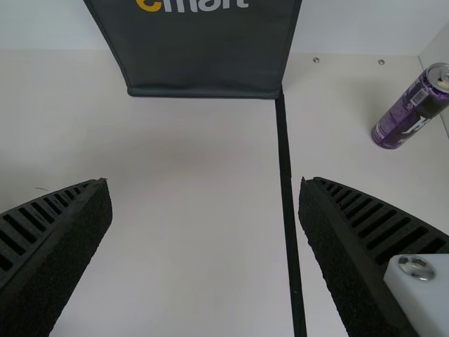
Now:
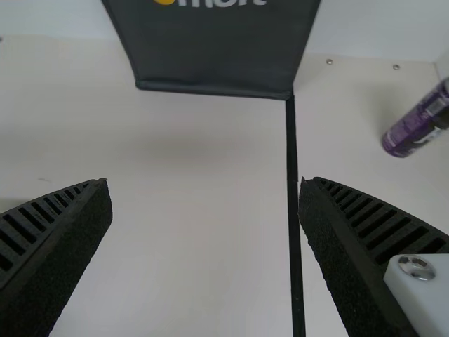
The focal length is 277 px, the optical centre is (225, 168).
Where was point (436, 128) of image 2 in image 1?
[421, 117]
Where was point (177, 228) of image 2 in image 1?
[174, 229]
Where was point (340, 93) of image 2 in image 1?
[328, 90]
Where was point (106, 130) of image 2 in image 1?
[101, 138]
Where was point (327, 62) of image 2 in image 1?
[314, 61]
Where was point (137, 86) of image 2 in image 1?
[129, 93]
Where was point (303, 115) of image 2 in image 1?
[293, 113]
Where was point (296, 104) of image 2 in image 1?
[285, 102]
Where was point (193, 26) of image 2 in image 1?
[180, 31]
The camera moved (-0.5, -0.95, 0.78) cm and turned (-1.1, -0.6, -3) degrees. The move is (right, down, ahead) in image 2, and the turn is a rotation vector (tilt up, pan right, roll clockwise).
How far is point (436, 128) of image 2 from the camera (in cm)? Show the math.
Match in image 1: (421, 117)
Lens distortion: small
Without the rotation = (421, 117) rotated by (1.1, 0.6, 3) degrees = (429, 122)
Parallax in x = 429 − 436 = -7 px, too small to triangulate
Depth by eye ≈ 39.4 cm
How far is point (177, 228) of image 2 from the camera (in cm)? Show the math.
Match in image 1: (174, 229)
Lens distortion: small
Without the rotation = (174, 229) rotated by (1.1, 0.6, 3) degrees = (174, 221)
Parallax in y = 221 − 228 = -7 px, too small to triangulate
Depth by eye ≈ 42.3 cm
